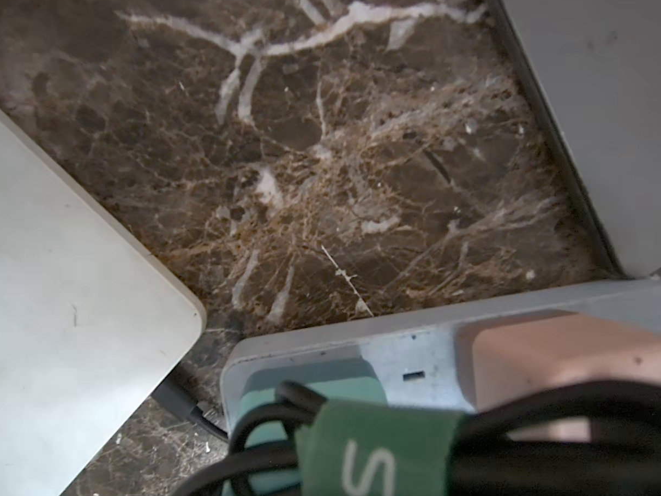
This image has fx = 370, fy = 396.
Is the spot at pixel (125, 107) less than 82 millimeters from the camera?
No.
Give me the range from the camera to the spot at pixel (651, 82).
145 millimeters.
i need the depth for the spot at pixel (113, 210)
140 millimeters.
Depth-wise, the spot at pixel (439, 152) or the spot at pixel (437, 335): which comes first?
The spot at pixel (437, 335).
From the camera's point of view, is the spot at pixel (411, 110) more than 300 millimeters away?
No.
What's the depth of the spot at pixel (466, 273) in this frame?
156 millimeters.
